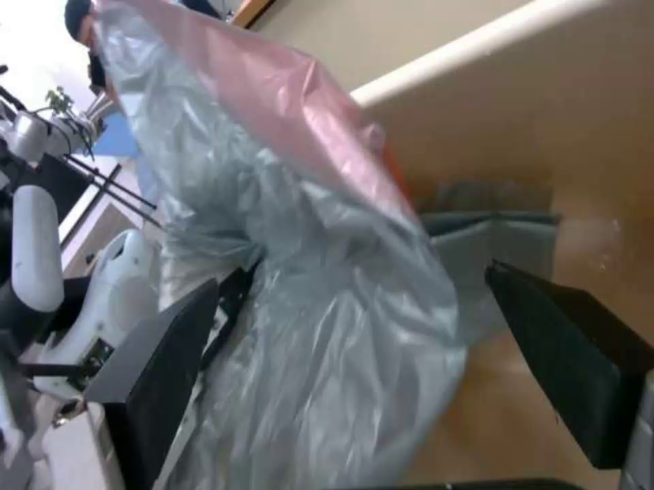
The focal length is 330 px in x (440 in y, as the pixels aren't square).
Where along the depth axis is the spot at (464, 24), counting from the camera (centimetres)? Format: JSON

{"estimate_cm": 33.7}

Where along the depth axis is the spot at (122, 318), counting from the camera (centimetres)? Format: JSON

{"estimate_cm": 115.7}

Where along the depth axis is the spot at (105, 333), counting from the camera (centimetres)? Format: JSON

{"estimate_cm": 110.6}

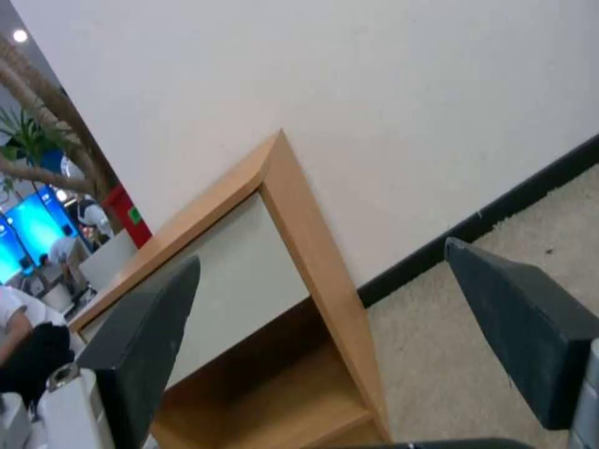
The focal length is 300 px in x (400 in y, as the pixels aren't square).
Where along the depth axis is the spot at (172, 299), counting from the camera (centimetres)? Format: JSON

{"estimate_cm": 10.1}

Where along the depth axis is the spot at (420, 216), counting from the camera (centimetres)? Format: JSON

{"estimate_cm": 79.7}

Where along the depth axis is the spot at (243, 400), counting from the camera (centimetres)? Format: JSON

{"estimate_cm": 76.5}

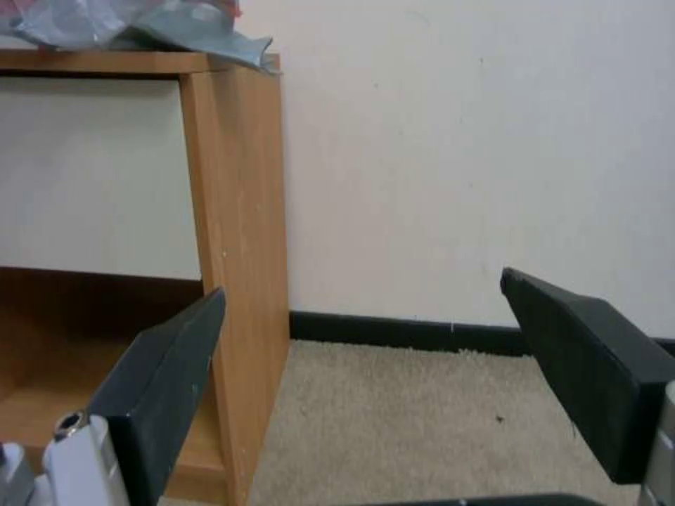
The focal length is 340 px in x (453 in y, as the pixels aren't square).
Where along the depth axis is the spot at (406, 450), counting from the camera (centimetres)? Format: JSON

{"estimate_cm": 57.4}

Where along the depth axis is the spot at (62, 155), counting from the camera (centimetres)? Format: JSON

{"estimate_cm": 32.9}

Where along the depth axis is the spot at (598, 275), counting from the camera (centimetres)? Format: JSON

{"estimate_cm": 68.9}

